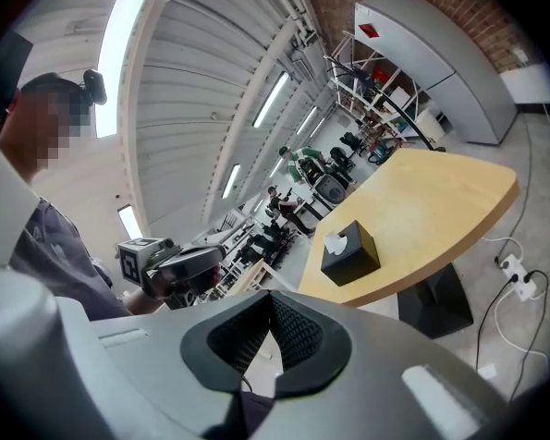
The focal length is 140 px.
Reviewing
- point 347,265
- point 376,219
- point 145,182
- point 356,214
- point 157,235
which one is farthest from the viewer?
point 157,235

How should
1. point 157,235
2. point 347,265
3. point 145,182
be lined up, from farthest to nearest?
point 157,235
point 145,182
point 347,265

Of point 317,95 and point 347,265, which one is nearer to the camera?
point 347,265

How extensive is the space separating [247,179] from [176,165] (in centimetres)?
282.9

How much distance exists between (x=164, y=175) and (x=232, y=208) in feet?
9.238

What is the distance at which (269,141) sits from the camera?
4105mm

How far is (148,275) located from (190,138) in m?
2.572

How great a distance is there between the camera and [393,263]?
0.715 feet

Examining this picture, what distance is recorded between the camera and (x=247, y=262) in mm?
3888

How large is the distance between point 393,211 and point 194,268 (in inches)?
18.67

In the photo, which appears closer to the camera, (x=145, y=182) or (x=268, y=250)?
(x=145, y=182)

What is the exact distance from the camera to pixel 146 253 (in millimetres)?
185

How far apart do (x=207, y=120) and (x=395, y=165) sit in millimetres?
2631

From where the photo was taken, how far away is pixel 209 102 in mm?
1646

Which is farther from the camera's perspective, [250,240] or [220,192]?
[250,240]

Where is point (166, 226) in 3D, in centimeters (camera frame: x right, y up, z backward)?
(-265.7, -17.0, -289.2)

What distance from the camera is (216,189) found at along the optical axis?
3534 mm

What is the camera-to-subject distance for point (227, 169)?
11.136ft

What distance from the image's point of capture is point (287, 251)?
14.313ft

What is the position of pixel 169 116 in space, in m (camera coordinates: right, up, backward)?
(-1.394, 1.399, -1.318)

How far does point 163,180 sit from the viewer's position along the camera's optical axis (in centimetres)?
200.8

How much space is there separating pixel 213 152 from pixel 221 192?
1.391 meters

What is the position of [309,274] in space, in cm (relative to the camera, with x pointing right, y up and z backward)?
(12.8, -20.1, -49.3)
